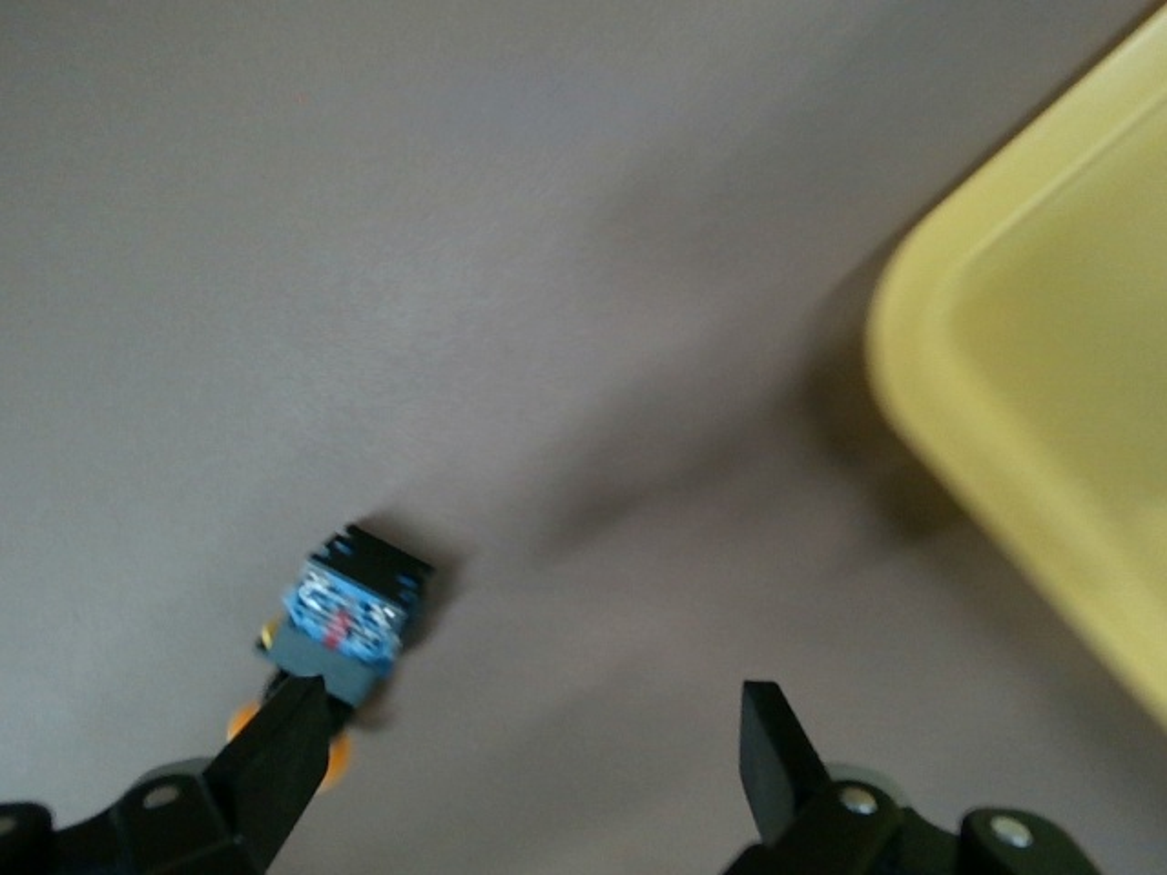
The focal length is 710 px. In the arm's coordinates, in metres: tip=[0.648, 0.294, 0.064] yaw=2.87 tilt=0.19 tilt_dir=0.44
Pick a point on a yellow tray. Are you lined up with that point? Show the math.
Yellow tray: at (1058, 420)
Going straight down, the gripper lands at: (581, 579)
Error right in the image ≈ 0.134 m
Error up in the image ≈ 0.055 m
Image right, in the arm's axes = (cos(yaw), sin(yaw)) = (cos(2.87), sin(2.87)) = (-0.963, 0.268)
Image up, in the arm's axes = (-sin(yaw), cos(yaw)) = (-0.268, -0.963)
Move = error right × image right + error up × image up = 0.134 × (-0.963, 0.268) + 0.055 × (-0.268, -0.963) = (-0.144, -0.017) m
New position = tip + move = (0.648, 0.294) + (-0.144, -0.017) = (0.504, 0.277) m
Length of the move = √((-0.144)² + (-0.017)²) = 0.145 m
Lined up (within 0.02 m)? 0.145 ≥ 0.02, so no
